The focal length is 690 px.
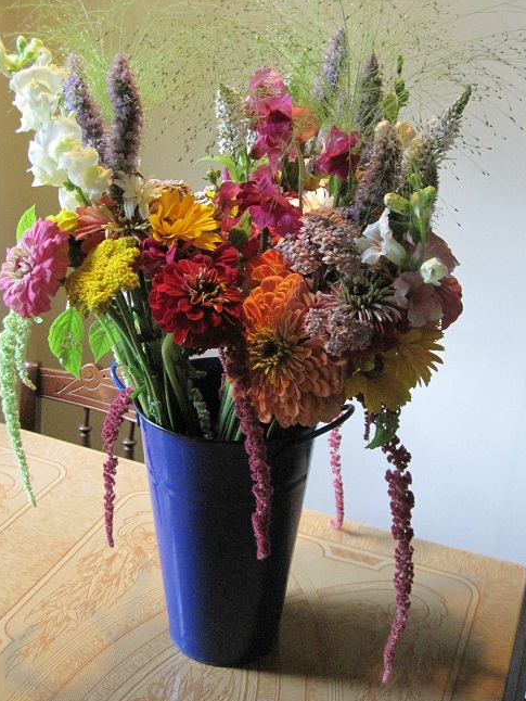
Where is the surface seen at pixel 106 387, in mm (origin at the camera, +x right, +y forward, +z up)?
(-315, 1376, -75)

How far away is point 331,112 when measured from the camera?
0.60 meters

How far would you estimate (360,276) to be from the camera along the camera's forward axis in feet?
1.85

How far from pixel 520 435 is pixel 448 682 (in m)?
0.88

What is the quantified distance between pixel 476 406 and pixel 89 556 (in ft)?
3.23

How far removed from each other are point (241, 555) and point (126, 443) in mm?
742

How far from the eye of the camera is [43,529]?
1005 millimetres

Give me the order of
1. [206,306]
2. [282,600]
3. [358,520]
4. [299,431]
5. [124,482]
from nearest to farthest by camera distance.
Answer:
[206,306] → [299,431] → [282,600] → [124,482] → [358,520]

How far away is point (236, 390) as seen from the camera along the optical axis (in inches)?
23.0

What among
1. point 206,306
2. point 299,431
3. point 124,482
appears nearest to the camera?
point 206,306

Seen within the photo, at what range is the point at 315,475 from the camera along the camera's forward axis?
1.83m

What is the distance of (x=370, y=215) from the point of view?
0.58 metres

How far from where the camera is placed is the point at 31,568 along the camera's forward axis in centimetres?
93

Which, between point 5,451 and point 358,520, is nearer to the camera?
point 5,451

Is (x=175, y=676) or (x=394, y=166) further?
(x=175, y=676)

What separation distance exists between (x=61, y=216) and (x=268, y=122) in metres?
0.20

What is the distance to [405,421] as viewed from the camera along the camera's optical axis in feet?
5.48

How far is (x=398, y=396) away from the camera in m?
0.59

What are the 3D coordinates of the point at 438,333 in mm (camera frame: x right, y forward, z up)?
(152, 597, 15)

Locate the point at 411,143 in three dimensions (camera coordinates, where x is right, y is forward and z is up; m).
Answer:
(0.13, 0.58, 0.18)

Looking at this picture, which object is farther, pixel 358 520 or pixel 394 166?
pixel 358 520

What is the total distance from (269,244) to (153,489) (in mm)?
290

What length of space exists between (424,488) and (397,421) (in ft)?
3.85
